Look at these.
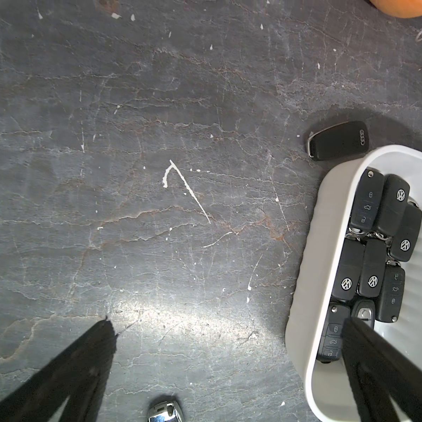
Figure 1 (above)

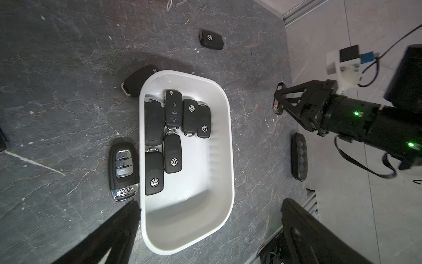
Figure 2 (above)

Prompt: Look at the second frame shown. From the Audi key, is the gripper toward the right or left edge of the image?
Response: right

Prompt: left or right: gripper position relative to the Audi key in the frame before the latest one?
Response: left

